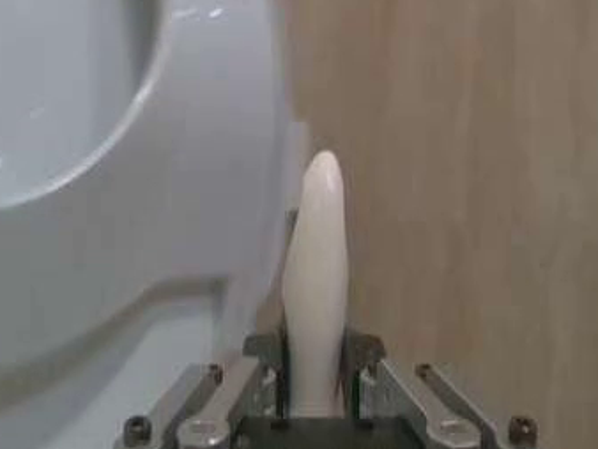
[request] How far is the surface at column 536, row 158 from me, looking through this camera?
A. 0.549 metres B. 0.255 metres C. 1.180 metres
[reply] A
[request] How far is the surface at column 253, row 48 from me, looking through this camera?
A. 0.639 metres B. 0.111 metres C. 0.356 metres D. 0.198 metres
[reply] C
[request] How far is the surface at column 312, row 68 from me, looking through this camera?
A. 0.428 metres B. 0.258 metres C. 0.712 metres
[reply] C
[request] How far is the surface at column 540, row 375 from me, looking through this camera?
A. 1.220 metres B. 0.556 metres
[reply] B
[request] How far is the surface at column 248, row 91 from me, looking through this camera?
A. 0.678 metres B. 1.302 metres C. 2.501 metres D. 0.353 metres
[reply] D
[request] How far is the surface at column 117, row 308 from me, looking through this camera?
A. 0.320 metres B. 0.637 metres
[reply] A
